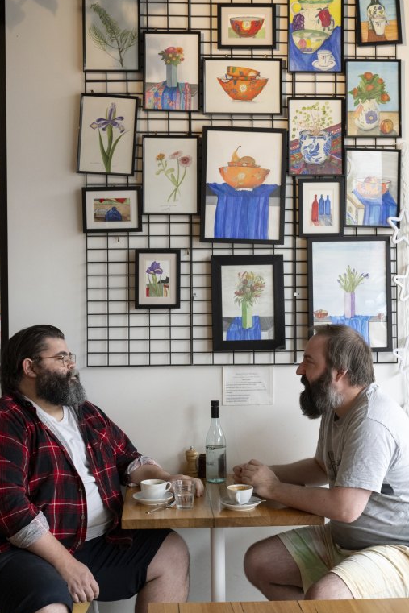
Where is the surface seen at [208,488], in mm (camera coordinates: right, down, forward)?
(15, 662, 2491)

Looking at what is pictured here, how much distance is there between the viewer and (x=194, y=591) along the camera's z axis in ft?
9.12

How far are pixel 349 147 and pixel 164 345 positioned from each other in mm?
1131

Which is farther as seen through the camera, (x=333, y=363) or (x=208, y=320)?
(x=208, y=320)

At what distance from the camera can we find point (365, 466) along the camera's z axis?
215 cm

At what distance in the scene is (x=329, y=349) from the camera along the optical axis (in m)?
2.39

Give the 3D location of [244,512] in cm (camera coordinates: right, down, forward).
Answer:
(12, 65, 217)

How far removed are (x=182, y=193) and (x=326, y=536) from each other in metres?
1.44

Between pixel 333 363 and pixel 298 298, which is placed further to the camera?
pixel 298 298

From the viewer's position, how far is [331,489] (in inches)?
86.0

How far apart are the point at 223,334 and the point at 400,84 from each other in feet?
4.21

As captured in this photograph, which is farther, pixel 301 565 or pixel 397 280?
pixel 397 280

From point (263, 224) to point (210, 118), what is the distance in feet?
1.63

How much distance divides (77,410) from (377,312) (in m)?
1.28

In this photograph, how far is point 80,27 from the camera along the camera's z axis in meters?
2.80

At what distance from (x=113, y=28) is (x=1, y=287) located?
1160 millimetres

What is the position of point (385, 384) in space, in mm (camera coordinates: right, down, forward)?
(753, 326, 2864)

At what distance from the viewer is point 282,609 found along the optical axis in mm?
1549

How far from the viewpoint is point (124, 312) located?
110 inches

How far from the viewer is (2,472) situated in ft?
7.01

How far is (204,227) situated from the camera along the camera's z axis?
2789mm
